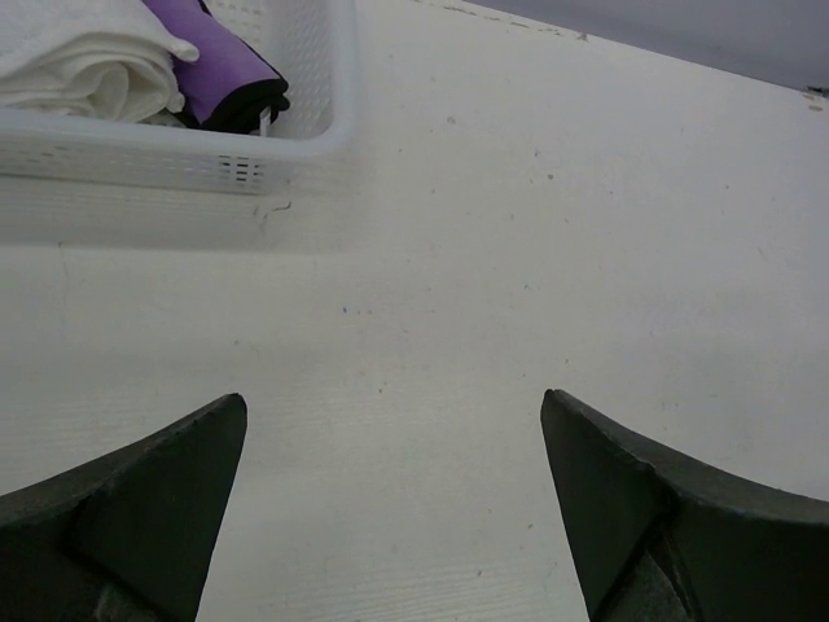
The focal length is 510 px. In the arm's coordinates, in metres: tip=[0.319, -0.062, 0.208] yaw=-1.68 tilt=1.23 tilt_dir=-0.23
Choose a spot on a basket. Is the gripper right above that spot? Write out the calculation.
Basket: at (170, 144)
Spot straight below the gripper: (308, 458)
Offset right in the image ≈ -0.093 m
Offset up in the image ≈ 0.140 m
Image right, in the arm's axes = (cos(yaw), sin(yaw)) = (cos(-1.68), sin(-1.68)) = (-0.109, -0.994)
Image up, in the arm's axes = (-sin(yaw), cos(yaw)) = (0.994, -0.109)
Move = offset right × image right + offset up × image up = -0.093 × (-0.109, -0.994) + 0.140 × (0.994, -0.109) = (0.149, 0.077) m
Goal = tip + move = (0.319, -0.062) + (0.149, 0.077) = (0.468, 0.015) m
Length of the move = √(0.149² + 0.077²) = 0.168 m
Lined up (within 0.02 m)? 0.168 ≥ 0.02, so no
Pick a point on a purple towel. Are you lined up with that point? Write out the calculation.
Purple towel: at (222, 66)
Spot straight below the gripper: (308, 458)
Offset right in the image ≈ -0.083 m
Offset up in the image ≈ 0.240 m
Image right, in the arm's axes = (cos(yaw), sin(yaw)) = (cos(-1.68), sin(-1.68)) = (-0.109, -0.994)
Image up, in the arm's axes = (-sin(yaw), cos(yaw)) = (0.994, -0.109)
Move = offset right × image right + offset up × image up = -0.083 × (-0.109, -0.994) + 0.240 × (0.994, -0.109) = (0.248, 0.056) m
Goal = tip + move = (0.319, -0.062) + (0.248, 0.056) = (0.567, -0.006) m
Length of the move = √(0.248² + 0.056²) = 0.254 m
Lined up (within 0.02 m)? 0.254 ≥ 0.02, so no
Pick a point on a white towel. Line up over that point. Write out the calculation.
White towel: at (78, 58)
Spot straight below the gripper: (308, 458)
Offset right in the image ≈ -0.147 m
Offset up in the image ≈ 0.190 m
Image right, in the arm's axes = (cos(yaw), sin(yaw)) = (cos(-1.68), sin(-1.68)) = (-0.109, -0.994)
Image up, in the arm's axes = (-sin(yaw), cos(yaw)) = (0.994, -0.109)
Move = offset right × image right + offset up × image up = -0.147 × (-0.109, -0.994) + 0.190 × (0.994, -0.109) = (0.205, 0.125) m
Goal = tip + move = (0.319, -0.062) + (0.205, 0.125) = (0.524, 0.063) m
Length of the move = √(0.205² + 0.125²) = 0.240 m
Already lined up (within 0.02 m)? 0.240 ≥ 0.02, so no
